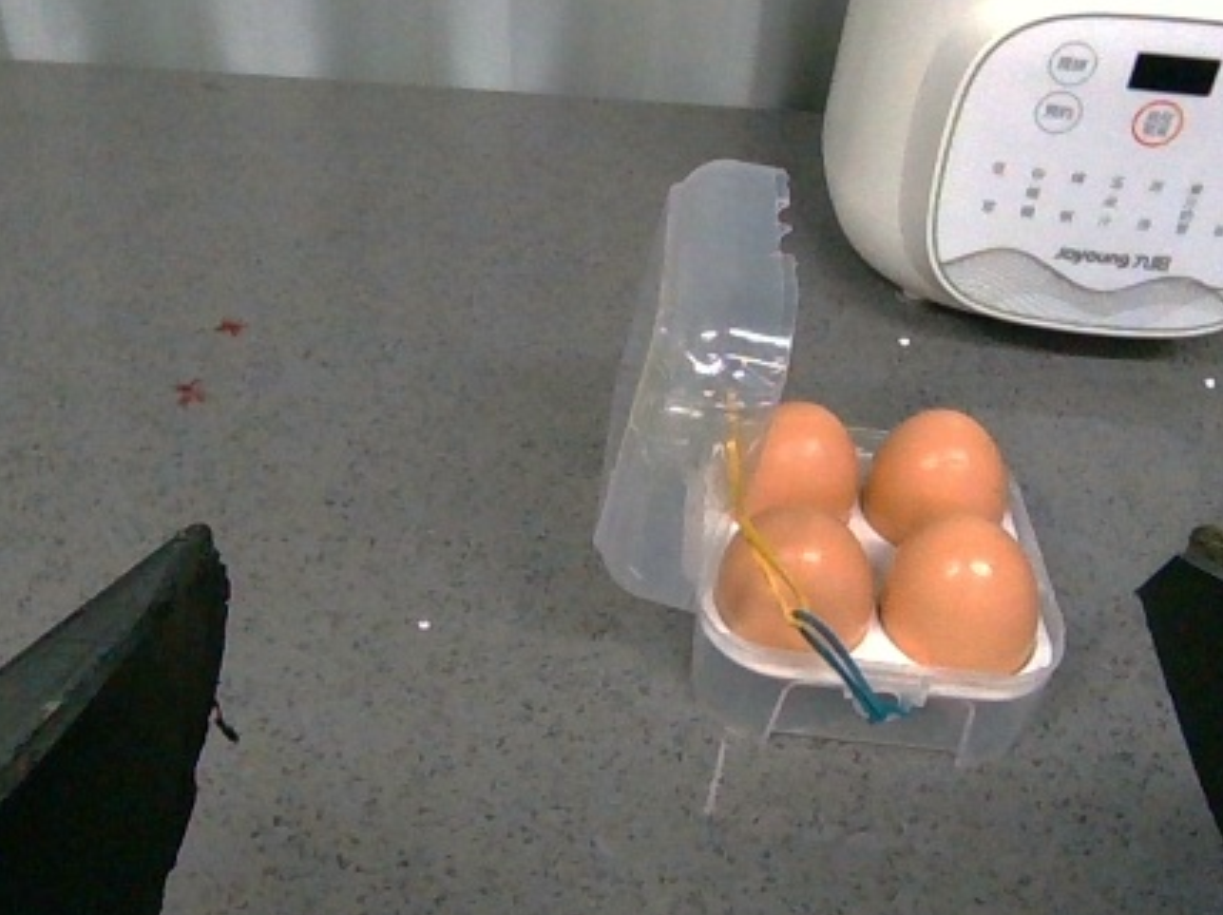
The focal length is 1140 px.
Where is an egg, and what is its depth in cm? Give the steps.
Location: (959, 605)
Edge pixels: (884, 583), (1040, 602)
Span in pixels = √((1040 - 884)² + (602 - 583)²) = 157 px
True span ≈ 3.9 cm
Depth = focal length · true span / span in pixels = 1140 · 3.9 / 157 = 28.3 cm
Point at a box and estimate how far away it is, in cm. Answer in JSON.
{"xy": [705, 369], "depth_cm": 24.9}
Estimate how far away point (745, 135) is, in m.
0.702
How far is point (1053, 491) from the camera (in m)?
0.414
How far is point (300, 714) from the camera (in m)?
0.311
